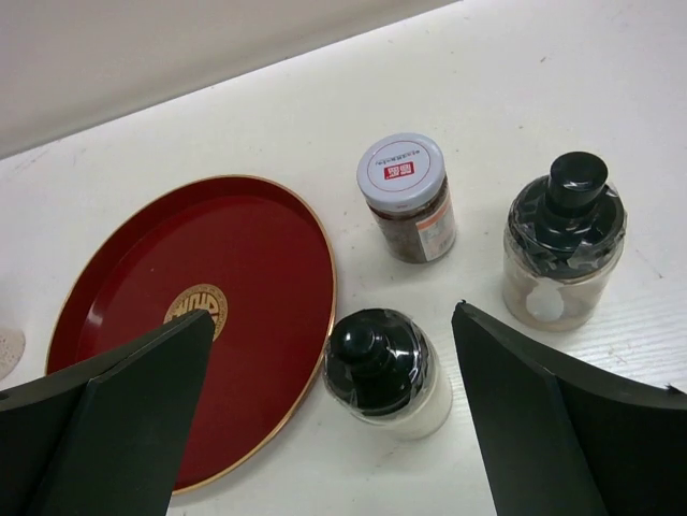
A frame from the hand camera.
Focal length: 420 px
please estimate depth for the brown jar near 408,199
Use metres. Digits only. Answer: 0.282
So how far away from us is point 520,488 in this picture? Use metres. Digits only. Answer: 0.092
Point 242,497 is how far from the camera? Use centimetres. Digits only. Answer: 31.6
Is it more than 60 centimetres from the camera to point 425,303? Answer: No.
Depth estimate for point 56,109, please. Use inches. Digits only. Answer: 24.7
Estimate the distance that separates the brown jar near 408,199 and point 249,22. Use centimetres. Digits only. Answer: 39.2
